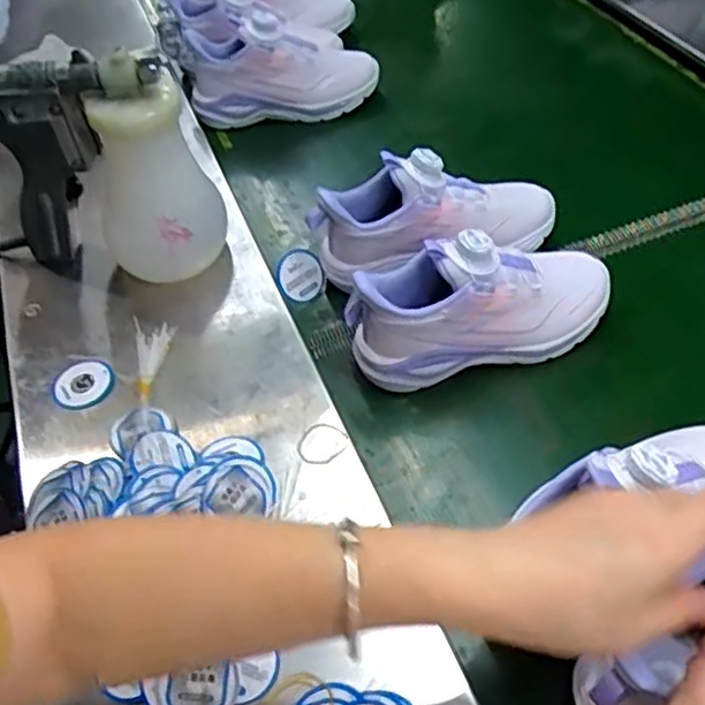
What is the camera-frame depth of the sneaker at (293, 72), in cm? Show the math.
Opposite edges: (191, 78), (379, 64)
Physical span parallel to the image plane ≈ 21.5 cm
Apparent span = sqrt((379 - 191)^2 + (78 - 64)^2) = 189 px
Focal length ≈ 740 px
Depth = focal length * physical span / apparent span = 740 * 21.5 / 189 = 84.2 cm
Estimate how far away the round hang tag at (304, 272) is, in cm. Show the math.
Opposite edges: (300, 248), (300, 303)
Physical span parallel to the image plane ≈ 5.1 cm
Apparent span = 303 - 248 = 55 px
Depth = focal length * physical span / apparent span = 740 * 5.1 / 55 = 68.6 cm
